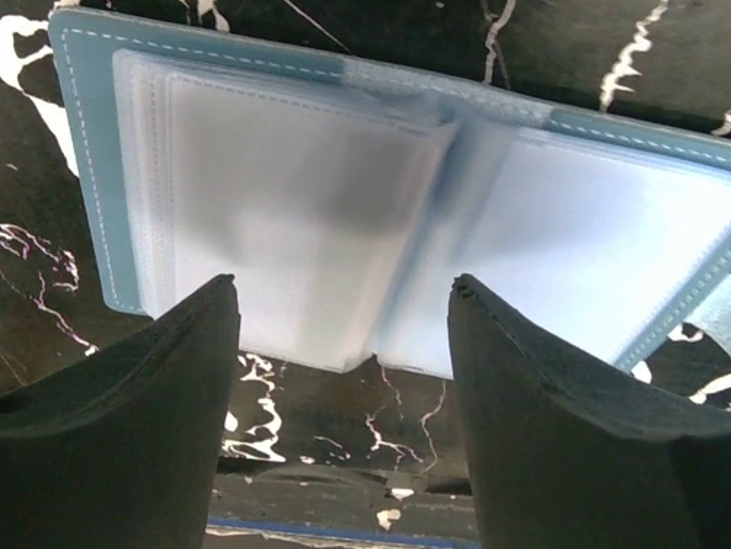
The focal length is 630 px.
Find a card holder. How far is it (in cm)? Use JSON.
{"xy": [345, 178], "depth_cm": 14.2}
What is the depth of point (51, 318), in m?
0.213
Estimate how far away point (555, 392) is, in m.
0.080
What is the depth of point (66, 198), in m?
0.168
